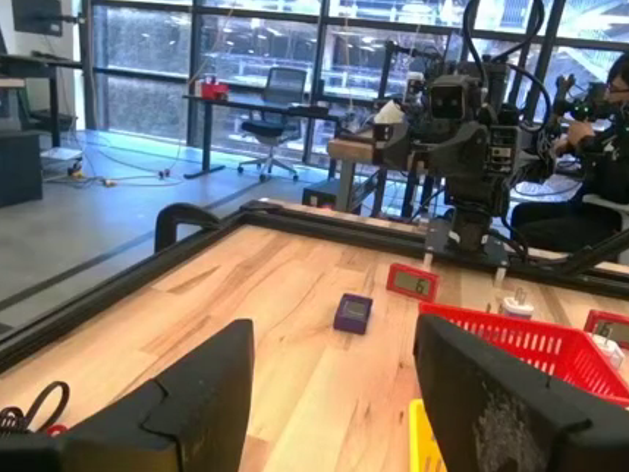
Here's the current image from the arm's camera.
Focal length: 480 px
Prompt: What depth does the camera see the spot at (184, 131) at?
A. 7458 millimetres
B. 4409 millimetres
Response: B.

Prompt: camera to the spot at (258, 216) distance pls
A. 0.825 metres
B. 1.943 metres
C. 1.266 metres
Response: A.

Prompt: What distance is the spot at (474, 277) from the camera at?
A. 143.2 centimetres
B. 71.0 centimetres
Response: B.

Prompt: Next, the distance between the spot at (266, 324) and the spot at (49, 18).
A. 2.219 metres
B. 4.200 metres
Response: B.

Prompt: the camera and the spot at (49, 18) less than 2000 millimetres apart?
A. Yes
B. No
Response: B.

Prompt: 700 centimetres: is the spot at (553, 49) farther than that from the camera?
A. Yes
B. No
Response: B.

